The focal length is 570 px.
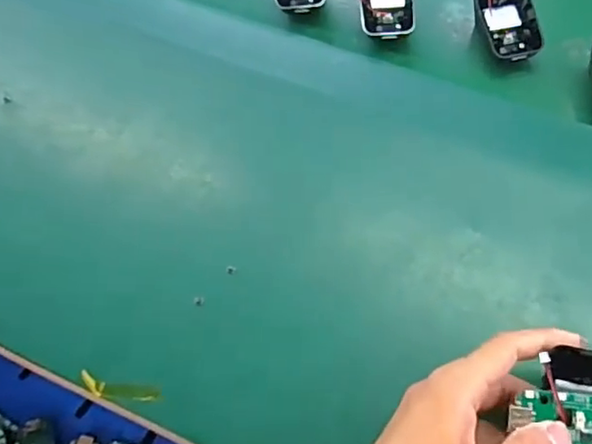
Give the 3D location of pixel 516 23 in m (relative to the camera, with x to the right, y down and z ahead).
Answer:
(0.178, -0.160, 0.428)

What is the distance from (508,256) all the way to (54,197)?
1.030 feet

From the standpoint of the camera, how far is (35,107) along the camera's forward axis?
479 mm

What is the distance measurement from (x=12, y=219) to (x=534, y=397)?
0.35 m

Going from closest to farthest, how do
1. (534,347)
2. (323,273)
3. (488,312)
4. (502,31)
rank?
(534,347)
(488,312)
(323,273)
(502,31)

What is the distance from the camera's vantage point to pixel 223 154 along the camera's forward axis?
437 mm

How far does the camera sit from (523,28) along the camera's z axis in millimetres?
422

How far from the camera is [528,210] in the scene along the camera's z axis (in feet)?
1.19

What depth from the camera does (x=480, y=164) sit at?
1.267ft

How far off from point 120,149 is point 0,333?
5.54 inches

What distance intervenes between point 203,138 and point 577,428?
316 mm

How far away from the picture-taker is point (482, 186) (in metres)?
0.38

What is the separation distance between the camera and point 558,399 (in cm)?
26.7

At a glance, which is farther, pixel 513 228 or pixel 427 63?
pixel 427 63

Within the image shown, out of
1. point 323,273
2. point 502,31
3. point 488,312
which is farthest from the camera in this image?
point 502,31

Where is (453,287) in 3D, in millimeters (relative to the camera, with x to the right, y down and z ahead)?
(101, 42, 356)

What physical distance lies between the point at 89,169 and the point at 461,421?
31.4cm

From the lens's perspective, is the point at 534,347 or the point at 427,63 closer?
the point at 534,347

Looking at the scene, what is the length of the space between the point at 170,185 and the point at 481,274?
0.23 m

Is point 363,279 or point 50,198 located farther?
point 50,198

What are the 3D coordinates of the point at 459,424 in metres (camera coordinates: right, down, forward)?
(0.075, 0.091, 0.256)

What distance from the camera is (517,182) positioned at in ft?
1.22

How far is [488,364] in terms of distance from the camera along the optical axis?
0.886 feet
